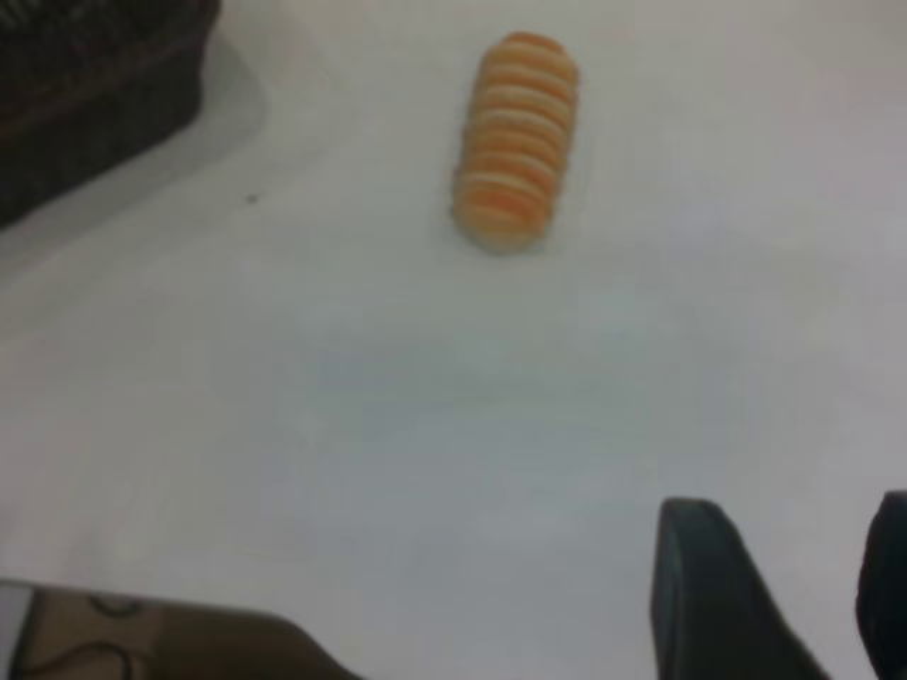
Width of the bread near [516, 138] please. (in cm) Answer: Approximately 6 cm.
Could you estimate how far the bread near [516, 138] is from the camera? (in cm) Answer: Its depth is about 49 cm.
